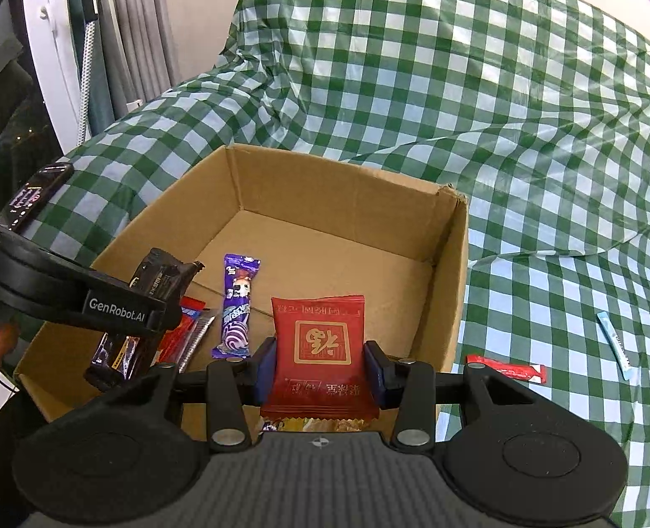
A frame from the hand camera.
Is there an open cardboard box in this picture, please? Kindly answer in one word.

Yes

distance camera the green checked cloth located at <512, 117>
In centimetres, please. Number only.

41.5

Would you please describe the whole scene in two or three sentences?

A black gripper labelled "GenRobot" holds a red packet with a gold emblem in front of an open cardboard box containing several wrapped snacks. The box sits on a green and white checked cloth, with a red stick-shaped packet and a light blue and white one lying to the right. A dark device with a lit display is at the left, near some grey curtain-like fabric in the background.

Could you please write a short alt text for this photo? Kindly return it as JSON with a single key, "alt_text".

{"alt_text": "A black robotic gripper holding a packet over an open cardboard box of wrapped snacks on a checked cloth"}

What depth would a depth sensor at the camera report for the purple candy wrapper located at <237, 307> (centimetres)? Number only.

28.5

